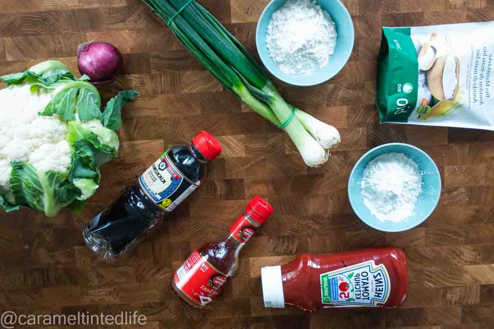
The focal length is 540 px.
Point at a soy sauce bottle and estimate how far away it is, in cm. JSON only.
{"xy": [150, 198], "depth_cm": 68.9}
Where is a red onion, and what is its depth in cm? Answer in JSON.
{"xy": [99, 61], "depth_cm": 68.9}
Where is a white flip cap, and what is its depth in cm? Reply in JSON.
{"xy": [272, 287], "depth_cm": 69.2}
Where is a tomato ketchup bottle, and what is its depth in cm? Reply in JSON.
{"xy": [339, 280], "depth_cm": 69.9}
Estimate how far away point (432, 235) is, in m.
0.74
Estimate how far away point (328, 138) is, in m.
0.68
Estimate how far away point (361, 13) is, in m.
0.71
